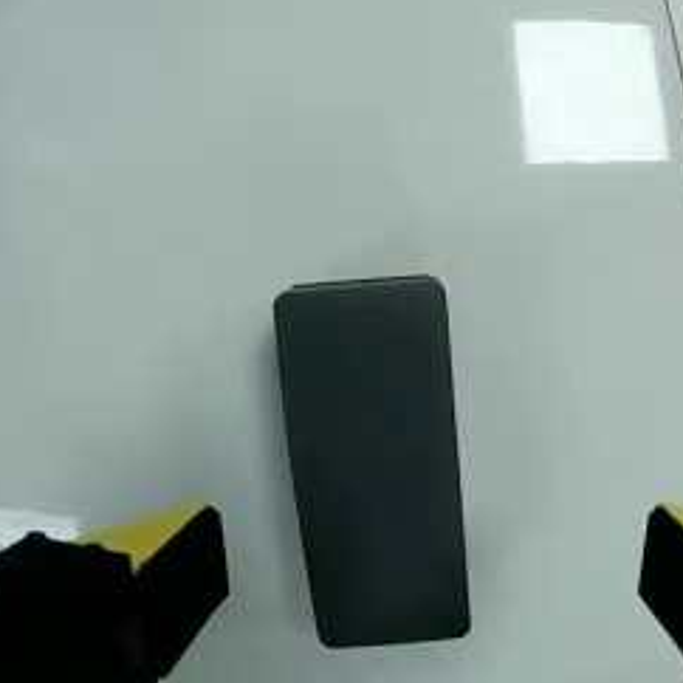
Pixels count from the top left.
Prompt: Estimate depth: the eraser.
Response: 15.8 centimeters.

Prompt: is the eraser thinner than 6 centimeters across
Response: Yes.

